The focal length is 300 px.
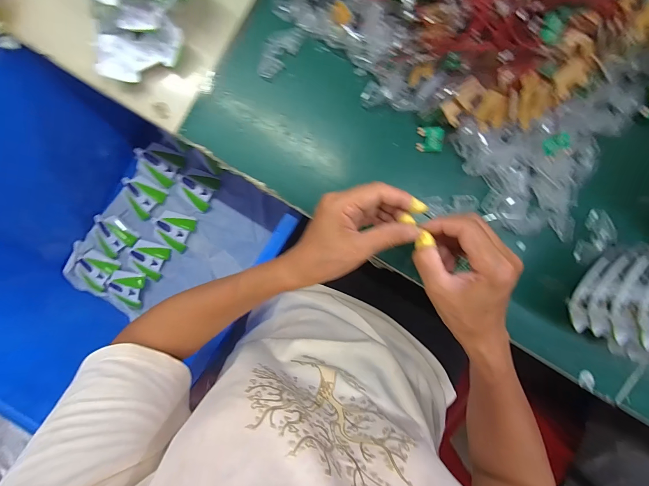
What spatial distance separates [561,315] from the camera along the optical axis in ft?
1.217

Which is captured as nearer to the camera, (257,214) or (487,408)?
(487,408)

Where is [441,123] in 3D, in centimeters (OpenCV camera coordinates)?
(13.7, -14.0, 35.3)

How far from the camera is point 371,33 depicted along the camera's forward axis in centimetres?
33.6

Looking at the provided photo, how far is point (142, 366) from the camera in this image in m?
0.286

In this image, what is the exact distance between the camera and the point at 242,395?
267mm

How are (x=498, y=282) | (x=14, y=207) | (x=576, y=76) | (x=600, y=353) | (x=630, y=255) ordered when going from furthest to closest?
(x=14, y=207), (x=600, y=353), (x=630, y=255), (x=576, y=76), (x=498, y=282)

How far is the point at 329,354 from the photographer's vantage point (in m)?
0.388

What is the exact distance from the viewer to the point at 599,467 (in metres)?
0.531

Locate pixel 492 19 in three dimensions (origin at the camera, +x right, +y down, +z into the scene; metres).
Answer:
(0.144, -0.192, 0.259)

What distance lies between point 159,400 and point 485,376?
0.297 metres

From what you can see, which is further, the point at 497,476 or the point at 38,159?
the point at 38,159

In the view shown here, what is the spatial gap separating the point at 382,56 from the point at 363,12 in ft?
0.166

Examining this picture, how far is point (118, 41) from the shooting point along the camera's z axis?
1.195ft

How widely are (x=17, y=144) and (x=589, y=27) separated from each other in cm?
85.1

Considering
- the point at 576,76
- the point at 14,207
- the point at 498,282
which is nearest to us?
the point at 498,282

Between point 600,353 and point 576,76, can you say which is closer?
point 576,76

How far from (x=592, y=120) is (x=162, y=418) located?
532 mm

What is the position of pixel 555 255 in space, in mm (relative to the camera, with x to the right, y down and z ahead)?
(279, 16, 365)

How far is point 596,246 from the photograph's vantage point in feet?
1.176

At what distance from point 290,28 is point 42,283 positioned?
2.607ft

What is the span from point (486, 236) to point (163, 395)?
31.8 cm

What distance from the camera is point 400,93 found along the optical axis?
0.348 meters
